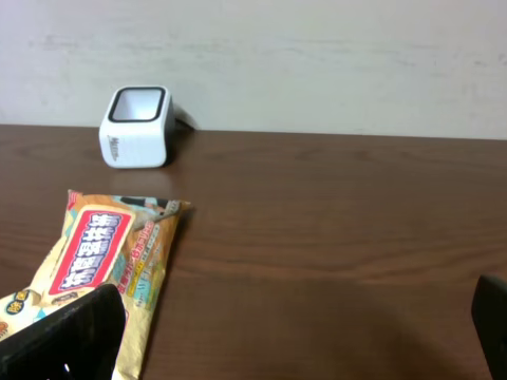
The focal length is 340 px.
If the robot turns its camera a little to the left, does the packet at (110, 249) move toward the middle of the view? yes
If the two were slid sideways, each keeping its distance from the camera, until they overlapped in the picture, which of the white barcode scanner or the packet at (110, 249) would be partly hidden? the white barcode scanner
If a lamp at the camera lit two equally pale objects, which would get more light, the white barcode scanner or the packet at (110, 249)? the packet
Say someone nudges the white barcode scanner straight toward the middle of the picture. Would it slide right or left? right
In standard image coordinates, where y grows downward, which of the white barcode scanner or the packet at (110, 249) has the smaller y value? the white barcode scanner
